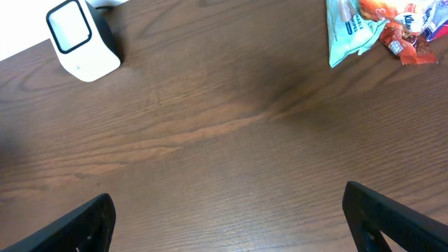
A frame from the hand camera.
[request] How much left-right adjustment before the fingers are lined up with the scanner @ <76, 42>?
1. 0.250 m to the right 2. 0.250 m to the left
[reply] 2
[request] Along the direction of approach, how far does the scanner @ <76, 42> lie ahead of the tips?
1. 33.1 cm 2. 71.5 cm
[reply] 1
